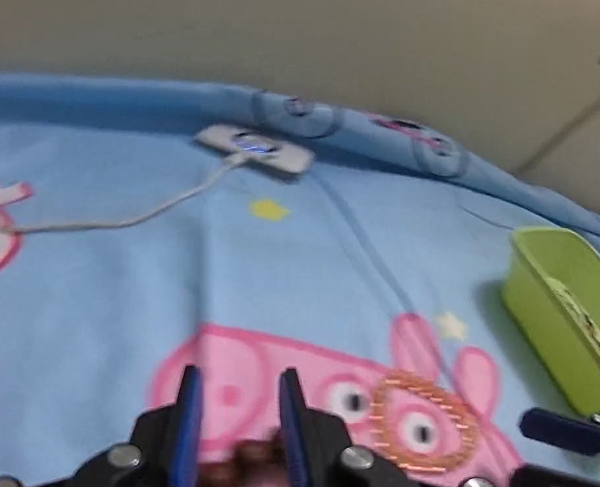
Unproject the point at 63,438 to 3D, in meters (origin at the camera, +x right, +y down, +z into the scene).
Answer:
(-0.097, 0.081, 0.133)

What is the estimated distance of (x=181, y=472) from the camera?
0.069 meters

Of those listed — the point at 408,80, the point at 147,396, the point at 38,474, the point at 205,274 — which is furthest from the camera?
the point at 408,80

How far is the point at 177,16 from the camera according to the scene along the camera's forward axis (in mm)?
301

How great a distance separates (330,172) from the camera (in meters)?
0.369

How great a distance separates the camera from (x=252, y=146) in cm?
34.3

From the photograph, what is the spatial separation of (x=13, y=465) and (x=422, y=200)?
1.238 feet

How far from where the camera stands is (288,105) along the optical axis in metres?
0.356

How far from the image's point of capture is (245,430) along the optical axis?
6.54 inches

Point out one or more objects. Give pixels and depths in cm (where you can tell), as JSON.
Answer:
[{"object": "green tray", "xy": [541, 292], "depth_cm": 25.6}, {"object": "gold bead bracelet", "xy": [423, 430]}]

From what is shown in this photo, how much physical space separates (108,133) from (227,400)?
255 millimetres

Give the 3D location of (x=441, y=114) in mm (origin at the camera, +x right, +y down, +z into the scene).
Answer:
(157, -143, 410)

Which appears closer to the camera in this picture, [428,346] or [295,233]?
[428,346]

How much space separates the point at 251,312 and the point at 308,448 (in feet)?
0.470

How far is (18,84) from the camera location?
0.282 metres

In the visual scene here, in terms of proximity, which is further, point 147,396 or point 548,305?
point 548,305

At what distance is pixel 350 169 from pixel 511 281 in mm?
180

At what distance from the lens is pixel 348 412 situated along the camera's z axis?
190mm
